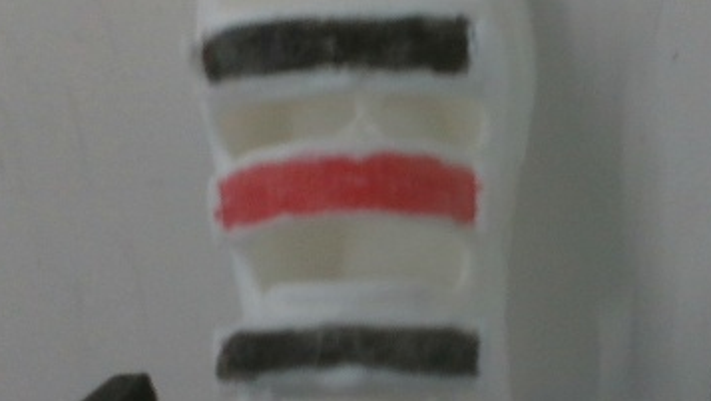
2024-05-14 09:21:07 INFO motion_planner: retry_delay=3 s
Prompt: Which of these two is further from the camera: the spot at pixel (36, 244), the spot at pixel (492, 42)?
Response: The spot at pixel (36, 244) is the farther one.

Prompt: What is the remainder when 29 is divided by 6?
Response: The remainder is 5.

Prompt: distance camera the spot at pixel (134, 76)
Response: It's 17.0 centimetres away.

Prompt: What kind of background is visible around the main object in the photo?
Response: A plain, pale grey surface.

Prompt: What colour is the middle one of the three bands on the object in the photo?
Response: The middle band is red.

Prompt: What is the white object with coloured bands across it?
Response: It cannot be identified with certainty, but it is a white, elongated item with shallow recesses between its bands.

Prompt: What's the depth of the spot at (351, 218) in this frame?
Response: The camera is 13.5 centimetres from the spot at (351, 218).

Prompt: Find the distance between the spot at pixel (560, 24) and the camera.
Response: Its depth is about 15.9 centimetres.

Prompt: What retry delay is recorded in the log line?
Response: The recorded retry delay is 3 s.

